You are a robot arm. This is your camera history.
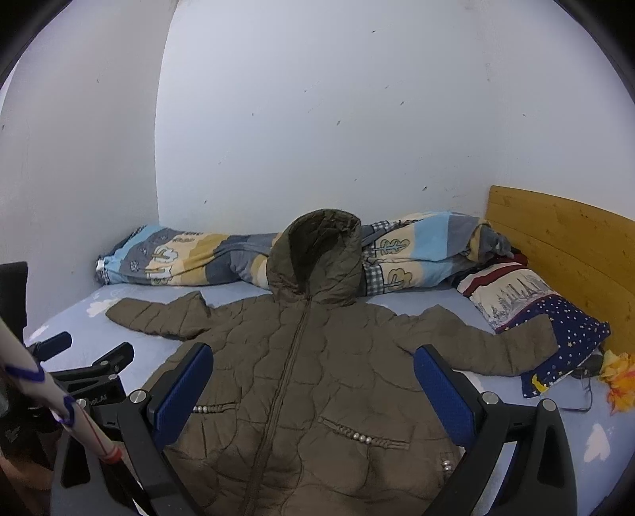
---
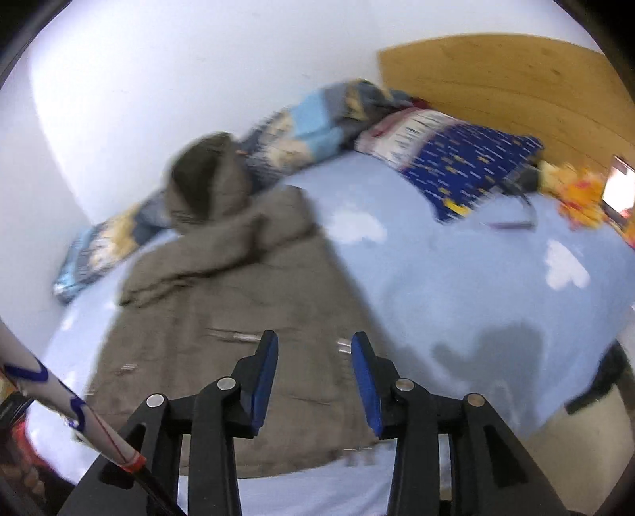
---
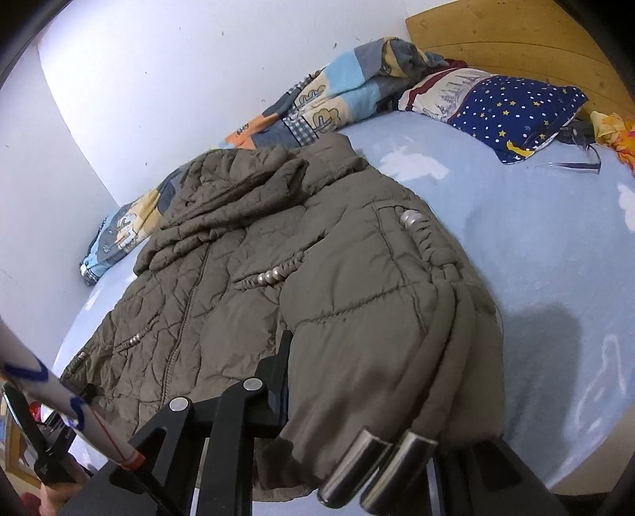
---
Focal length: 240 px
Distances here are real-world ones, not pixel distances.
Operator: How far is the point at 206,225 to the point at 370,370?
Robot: Roughly 34.4 centimeters
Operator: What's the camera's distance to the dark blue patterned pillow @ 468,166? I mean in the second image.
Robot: Roughly 39.8 centimeters
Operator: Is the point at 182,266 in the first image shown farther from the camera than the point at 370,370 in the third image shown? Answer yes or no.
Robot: Yes
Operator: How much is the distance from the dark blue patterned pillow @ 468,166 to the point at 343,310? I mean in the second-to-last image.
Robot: Roughly 40.7 centimeters
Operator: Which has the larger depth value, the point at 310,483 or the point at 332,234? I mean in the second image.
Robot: The point at 332,234
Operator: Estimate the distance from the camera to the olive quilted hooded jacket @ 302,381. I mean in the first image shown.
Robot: Roughly 38.8 centimeters
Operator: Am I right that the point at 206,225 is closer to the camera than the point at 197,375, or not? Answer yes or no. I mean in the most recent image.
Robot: No
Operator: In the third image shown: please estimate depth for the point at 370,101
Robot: Roughly 58.4 centimeters
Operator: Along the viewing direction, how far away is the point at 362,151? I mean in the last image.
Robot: Roughly 45.0 centimeters
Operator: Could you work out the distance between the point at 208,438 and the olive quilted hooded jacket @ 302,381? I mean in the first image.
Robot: Roughly 18.6 centimeters
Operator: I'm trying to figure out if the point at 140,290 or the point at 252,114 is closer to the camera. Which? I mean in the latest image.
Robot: The point at 140,290
